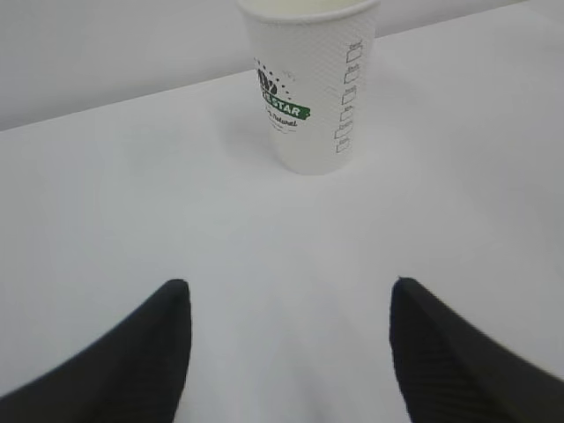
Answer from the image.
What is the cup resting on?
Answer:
The cup is on a plain white surface.
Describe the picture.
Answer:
A white paper cup with green and black print stands near the far edge of a white surface, with two dark, blurry gripper fingers in the foreground.
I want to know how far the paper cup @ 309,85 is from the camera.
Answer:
roughly 250 mm
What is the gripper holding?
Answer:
Nothing
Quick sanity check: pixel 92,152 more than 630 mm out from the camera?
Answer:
no
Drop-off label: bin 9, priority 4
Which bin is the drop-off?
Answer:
Bin 9
